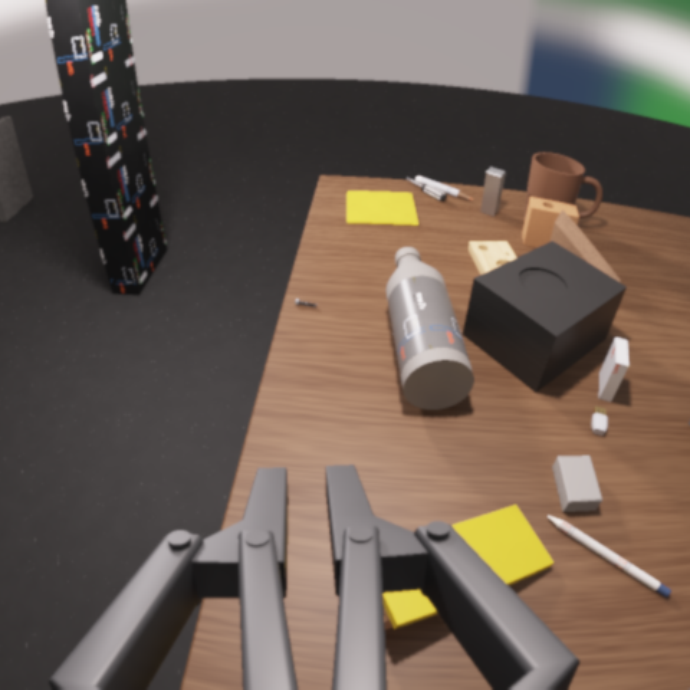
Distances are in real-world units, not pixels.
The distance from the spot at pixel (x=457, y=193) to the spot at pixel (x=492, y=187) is 7.6cm.
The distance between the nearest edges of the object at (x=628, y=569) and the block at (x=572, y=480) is 1.1cm.
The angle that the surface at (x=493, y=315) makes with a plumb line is 0 deg.
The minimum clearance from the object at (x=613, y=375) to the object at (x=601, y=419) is 1.9cm.
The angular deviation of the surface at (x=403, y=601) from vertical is 78 deg.
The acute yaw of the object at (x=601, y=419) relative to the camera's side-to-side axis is 69 deg.
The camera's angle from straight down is 48 deg.
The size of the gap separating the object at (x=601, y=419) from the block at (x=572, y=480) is 4.4cm.
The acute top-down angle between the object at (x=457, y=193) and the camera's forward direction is 52 deg.
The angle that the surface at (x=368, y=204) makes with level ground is 0 deg.
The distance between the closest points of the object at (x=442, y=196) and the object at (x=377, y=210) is 2.0cm.
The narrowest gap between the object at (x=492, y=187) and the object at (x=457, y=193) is 2.2cm.
